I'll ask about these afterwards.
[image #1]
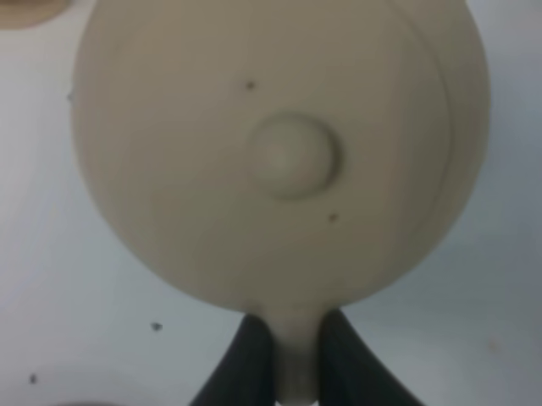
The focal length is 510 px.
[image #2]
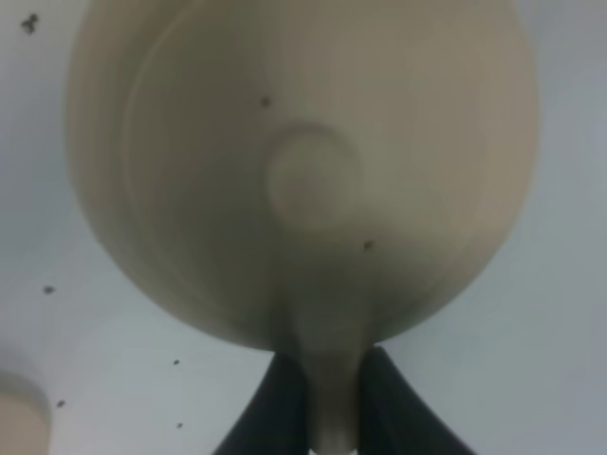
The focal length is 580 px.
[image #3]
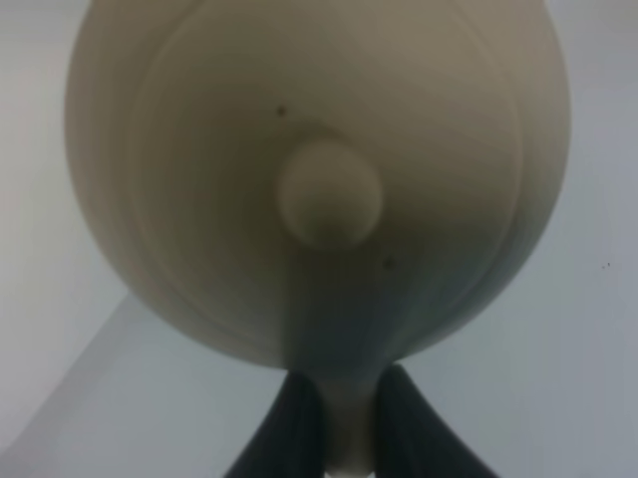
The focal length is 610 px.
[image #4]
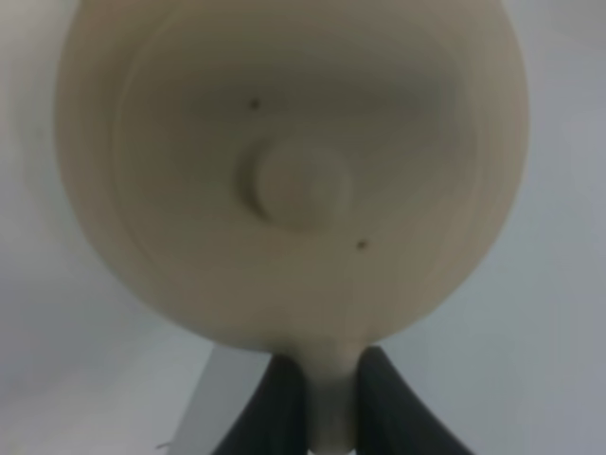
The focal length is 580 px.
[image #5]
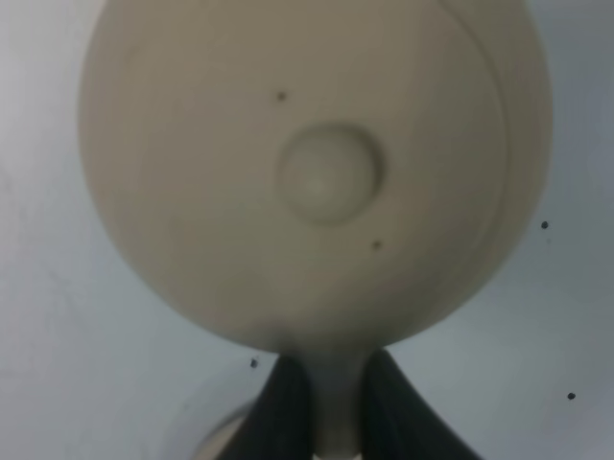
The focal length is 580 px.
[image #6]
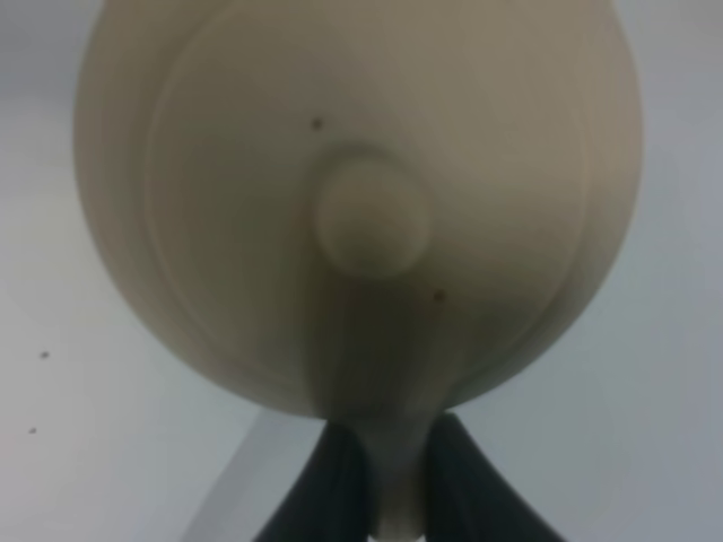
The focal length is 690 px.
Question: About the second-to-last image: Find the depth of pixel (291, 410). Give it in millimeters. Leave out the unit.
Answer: 92

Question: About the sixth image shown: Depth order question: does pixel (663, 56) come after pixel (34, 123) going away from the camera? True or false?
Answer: true

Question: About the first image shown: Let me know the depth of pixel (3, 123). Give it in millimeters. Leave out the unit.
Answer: 231

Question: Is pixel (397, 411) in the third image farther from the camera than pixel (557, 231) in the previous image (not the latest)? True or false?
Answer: false

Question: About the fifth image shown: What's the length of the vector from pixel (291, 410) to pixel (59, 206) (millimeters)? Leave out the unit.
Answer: 154

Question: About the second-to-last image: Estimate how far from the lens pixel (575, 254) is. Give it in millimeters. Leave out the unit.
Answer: 253

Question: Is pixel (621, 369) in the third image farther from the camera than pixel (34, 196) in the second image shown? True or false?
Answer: true

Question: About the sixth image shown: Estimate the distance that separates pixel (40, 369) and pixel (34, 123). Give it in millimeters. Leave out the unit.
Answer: 128

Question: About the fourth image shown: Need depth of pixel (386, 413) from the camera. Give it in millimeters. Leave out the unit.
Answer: 89

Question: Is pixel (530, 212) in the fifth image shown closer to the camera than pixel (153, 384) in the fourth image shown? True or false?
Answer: true

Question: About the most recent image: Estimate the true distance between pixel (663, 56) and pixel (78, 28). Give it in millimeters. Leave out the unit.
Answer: 232

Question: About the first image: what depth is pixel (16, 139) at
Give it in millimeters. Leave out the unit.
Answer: 233

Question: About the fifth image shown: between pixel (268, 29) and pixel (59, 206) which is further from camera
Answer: pixel (59, 206)

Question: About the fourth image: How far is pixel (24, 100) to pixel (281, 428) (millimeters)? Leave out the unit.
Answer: 146

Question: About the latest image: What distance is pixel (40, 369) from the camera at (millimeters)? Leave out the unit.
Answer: 299

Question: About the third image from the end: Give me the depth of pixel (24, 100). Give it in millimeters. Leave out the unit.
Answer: 182

